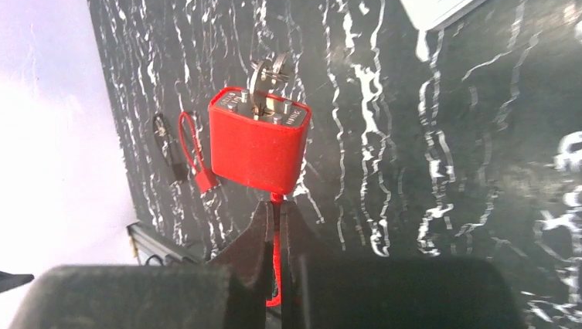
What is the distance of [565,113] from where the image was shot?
0.707 feet

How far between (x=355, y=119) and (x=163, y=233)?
59.6cm

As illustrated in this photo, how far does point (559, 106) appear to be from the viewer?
21.7 cm

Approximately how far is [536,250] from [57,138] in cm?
90.6

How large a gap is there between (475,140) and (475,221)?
66 millimetres

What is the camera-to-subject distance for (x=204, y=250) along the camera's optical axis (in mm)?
630

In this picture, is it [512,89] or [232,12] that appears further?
[232,12]

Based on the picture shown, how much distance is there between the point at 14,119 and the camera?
0.708m

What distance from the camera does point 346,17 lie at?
30.5 cm

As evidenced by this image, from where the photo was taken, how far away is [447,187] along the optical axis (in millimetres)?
280

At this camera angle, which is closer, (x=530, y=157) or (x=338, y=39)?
(x=530, y=157)

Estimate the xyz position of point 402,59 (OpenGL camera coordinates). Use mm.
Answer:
(92, 88, -279)

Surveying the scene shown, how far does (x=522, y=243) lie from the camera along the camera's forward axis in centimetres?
25.1

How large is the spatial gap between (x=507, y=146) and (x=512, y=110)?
0.086ft

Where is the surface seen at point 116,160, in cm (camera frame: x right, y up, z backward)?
(-46.2, 1.1, -87.3)

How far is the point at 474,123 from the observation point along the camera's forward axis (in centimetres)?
25.3

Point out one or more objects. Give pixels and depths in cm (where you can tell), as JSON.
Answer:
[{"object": "silver key", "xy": [267, 76]}, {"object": "red padlock", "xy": [259, 150], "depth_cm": 11.6}]

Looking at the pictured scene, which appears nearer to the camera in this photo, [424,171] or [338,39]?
[424,171]
